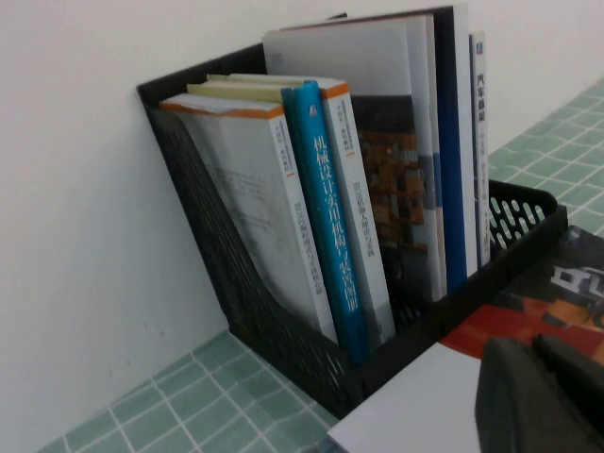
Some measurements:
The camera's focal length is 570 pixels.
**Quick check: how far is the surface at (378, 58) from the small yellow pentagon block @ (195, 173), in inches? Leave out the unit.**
Not in the image

